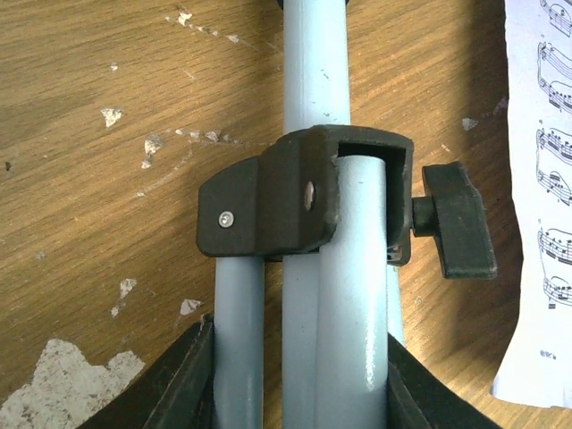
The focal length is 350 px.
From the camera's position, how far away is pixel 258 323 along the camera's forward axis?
0.286 feet

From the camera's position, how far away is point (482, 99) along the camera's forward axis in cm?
15.4

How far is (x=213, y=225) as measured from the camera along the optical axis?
0.089m

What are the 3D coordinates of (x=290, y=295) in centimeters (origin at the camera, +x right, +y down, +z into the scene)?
(0.1, 1.7, 7.6)

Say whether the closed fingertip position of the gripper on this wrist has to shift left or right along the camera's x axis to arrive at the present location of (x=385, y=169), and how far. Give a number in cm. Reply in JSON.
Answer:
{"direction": "right", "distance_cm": 2.1}

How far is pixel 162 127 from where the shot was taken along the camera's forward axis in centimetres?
11.2

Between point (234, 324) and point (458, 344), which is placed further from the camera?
point (458, 344)

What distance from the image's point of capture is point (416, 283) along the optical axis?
0.126 meters

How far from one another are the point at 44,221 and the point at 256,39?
0.092 m

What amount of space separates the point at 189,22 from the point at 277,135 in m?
0.050

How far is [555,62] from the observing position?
0.165 metres

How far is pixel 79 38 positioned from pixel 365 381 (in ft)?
0.414

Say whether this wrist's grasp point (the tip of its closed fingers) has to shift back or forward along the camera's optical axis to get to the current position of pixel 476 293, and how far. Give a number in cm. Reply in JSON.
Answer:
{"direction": "forward", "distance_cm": 3.7}

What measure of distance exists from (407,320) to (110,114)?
11.9 cm

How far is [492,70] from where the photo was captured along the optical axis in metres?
0.159

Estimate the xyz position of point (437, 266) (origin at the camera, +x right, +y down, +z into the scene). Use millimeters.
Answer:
(57, 18, 130)

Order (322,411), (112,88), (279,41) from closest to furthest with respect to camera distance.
1. (322,411)
2. (112,88)
3. (279,41)

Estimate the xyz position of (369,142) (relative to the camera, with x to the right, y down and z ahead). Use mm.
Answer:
(17, -15, 70)

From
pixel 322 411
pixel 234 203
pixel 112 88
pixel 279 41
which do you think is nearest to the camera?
pixel 322 411

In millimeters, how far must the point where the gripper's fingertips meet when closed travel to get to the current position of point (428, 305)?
60

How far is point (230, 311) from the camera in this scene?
0.279 ft

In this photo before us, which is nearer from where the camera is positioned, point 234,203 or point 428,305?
point 234,203

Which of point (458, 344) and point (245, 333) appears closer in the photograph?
point (245, 333)

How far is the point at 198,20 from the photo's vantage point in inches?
4.82

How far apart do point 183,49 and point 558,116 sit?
0.166 m

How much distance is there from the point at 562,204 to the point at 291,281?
143mm

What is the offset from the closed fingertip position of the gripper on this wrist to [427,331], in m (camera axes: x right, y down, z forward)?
(0.050, 0.006, 0.028)
